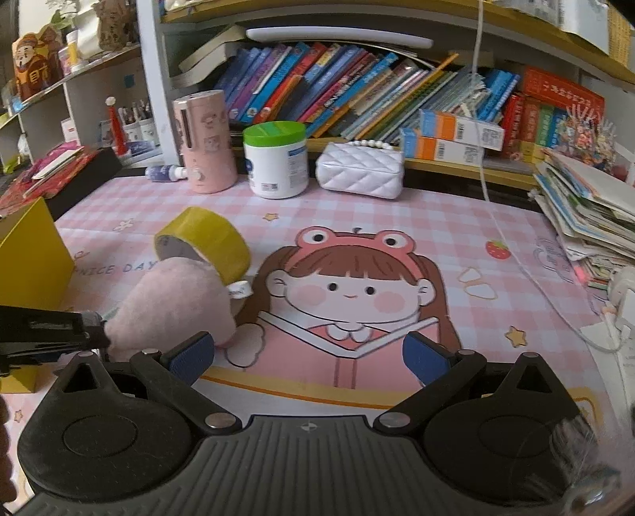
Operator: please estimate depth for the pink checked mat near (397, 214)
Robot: 388 millimeters
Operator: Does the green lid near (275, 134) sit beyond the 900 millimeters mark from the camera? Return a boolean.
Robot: false
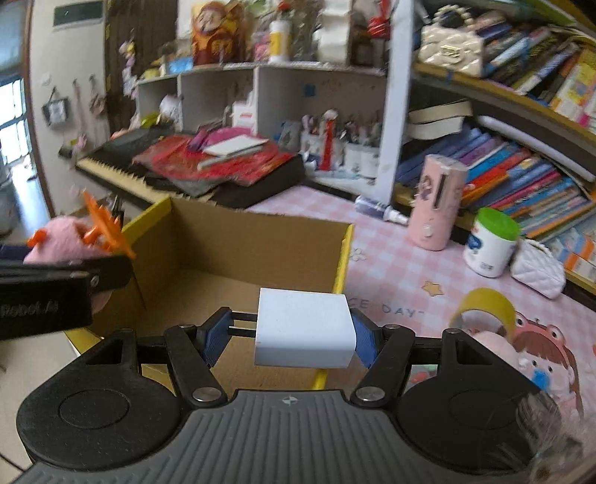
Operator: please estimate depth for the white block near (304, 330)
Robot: 120 millimeters
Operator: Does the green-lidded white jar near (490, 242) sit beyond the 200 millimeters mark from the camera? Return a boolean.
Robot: true
